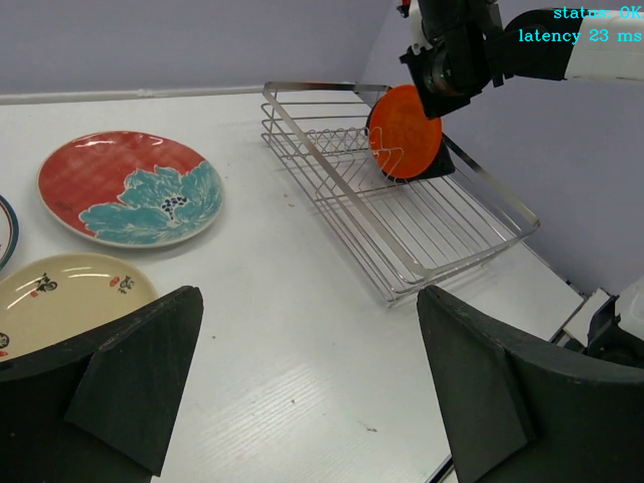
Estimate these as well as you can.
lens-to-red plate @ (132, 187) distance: 512 mm.
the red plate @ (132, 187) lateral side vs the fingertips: Left.
